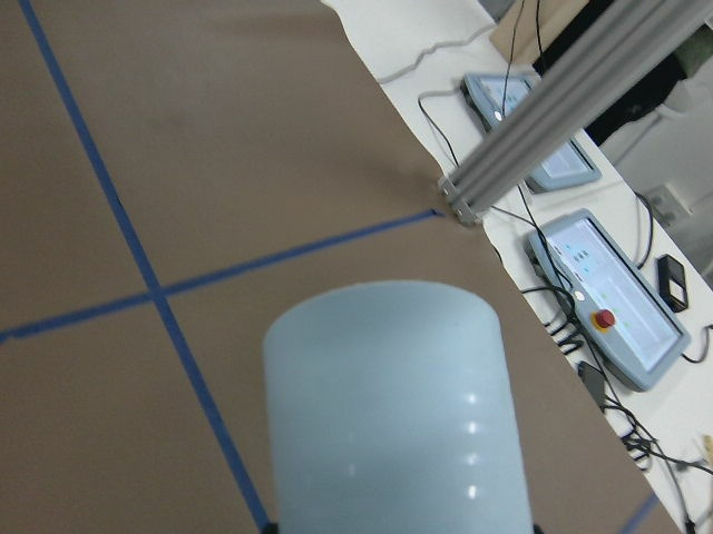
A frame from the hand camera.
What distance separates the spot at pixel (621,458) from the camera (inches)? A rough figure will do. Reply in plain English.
The depth is 22 inches.
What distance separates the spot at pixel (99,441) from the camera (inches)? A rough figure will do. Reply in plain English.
The depth is 14 inches.
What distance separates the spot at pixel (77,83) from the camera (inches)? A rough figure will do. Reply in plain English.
The depth is 19 inches.
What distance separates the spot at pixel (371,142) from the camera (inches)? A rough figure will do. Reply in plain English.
The depth is 25 inches.
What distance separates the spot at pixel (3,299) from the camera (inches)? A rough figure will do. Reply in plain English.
The depth is 14 inches.
